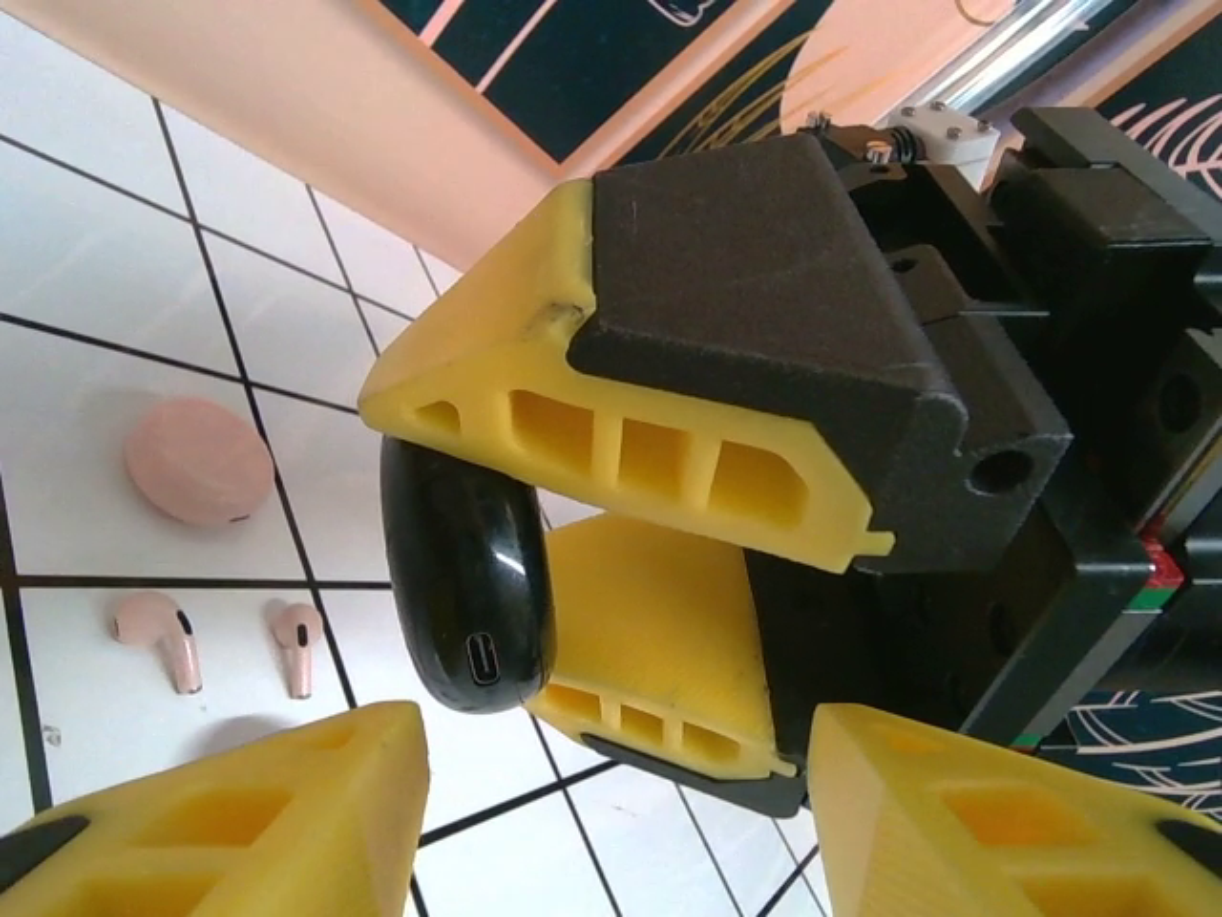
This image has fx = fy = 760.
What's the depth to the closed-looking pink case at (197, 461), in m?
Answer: It's roughly 0.254m from the lens.
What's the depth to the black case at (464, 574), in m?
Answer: It's roughly 0.091m from the lens.
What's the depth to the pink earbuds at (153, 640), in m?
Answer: It's roughly 0.221m from the lens.
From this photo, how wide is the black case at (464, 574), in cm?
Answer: Around 2.0cm across.
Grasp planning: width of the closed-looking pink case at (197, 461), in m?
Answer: It measures about 0.047m.
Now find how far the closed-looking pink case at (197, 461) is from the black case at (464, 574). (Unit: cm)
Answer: Roughly 20.4cm.
